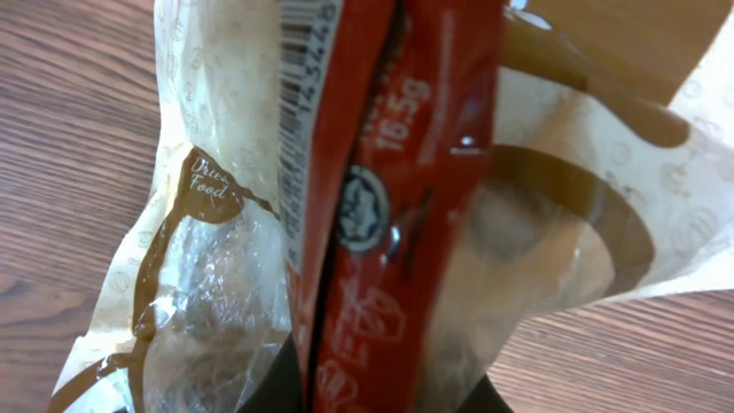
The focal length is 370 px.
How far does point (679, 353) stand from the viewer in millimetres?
178

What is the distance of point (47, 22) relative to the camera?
131 mm

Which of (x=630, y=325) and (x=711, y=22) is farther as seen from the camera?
(x=630, y=325)

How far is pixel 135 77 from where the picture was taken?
0.137m

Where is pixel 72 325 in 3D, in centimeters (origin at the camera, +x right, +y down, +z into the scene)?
(-14.3, 5.7, 17.8)

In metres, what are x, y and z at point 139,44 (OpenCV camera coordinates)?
(-0.083, -0.059, 0.133)

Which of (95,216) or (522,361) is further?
(522,361)

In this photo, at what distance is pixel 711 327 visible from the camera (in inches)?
6.79

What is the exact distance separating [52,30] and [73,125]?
0.034 meters

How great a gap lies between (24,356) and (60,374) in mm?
19

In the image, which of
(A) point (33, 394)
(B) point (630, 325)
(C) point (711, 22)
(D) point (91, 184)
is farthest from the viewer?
(A) point (33, 394)

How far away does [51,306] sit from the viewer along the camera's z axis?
0.175 metres

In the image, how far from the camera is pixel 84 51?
13.4cm

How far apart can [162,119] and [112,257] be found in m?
0.069

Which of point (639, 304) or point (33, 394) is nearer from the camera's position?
point (639, 304)

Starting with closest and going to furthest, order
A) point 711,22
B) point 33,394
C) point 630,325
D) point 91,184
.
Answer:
point 711,22 → point 91,184 → point 630,325 → point 33,394

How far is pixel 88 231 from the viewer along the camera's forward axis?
160 millimetres

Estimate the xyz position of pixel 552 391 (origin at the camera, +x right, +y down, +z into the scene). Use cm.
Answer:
(9.4, 9.4, 18.8)

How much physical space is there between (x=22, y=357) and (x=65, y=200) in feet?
0.318

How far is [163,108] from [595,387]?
9.30 inches

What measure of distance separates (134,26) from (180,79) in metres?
0.025

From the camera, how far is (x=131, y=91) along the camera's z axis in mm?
139

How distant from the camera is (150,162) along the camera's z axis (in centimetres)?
14.8
